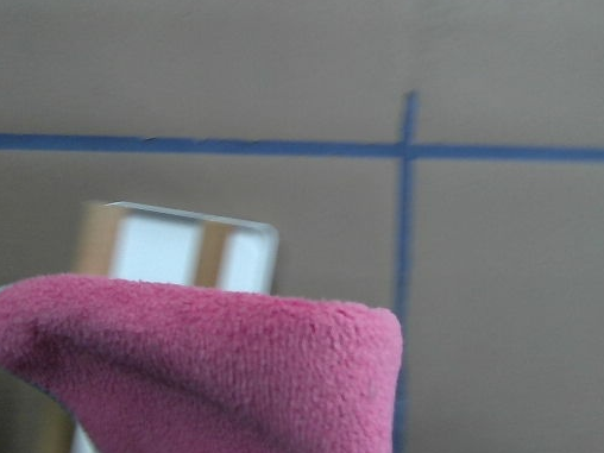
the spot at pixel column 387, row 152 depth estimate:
14.2 in.
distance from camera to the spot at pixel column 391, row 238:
14.2 in.
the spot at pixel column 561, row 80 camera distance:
14.6 in.
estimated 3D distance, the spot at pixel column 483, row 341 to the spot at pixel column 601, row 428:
4.2 in.
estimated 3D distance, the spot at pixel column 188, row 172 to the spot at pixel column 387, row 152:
5.0 in.
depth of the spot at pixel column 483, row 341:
14.4 in.
